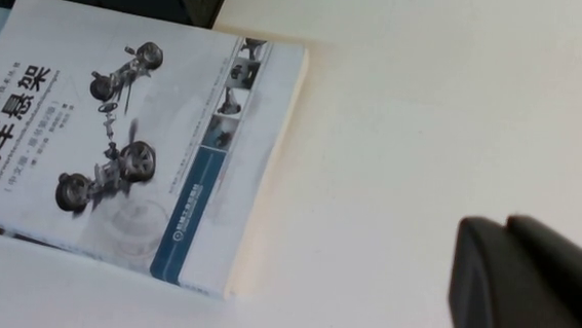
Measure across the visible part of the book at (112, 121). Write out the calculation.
Real size ≈ 19.0 cm
Edges: (75, 252), (142, 18)
Apparent size = √((142 − 75)² + (252 − 18)²) = 243 px
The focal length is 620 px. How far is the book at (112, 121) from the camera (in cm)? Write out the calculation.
Distance from the camera = focal length × real size ÷ apparent size = 620 × 19.0 ÷ 243 = 48.5 cm
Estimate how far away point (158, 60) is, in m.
0.485
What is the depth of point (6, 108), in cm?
48.6
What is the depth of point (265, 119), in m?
0.444
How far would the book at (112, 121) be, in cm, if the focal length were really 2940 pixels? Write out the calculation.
Distance from the camera = focal length × real size ÷ apparent size = 2940 × 19.0 ÷ 243 = 229.9 cm
